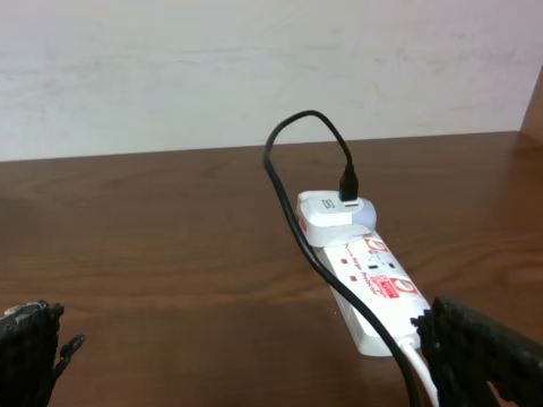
What's the distance between the gripper's fingertips and the white adapter at pixel (x=338, y=222) (mm)? Format: JSON
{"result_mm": 261}
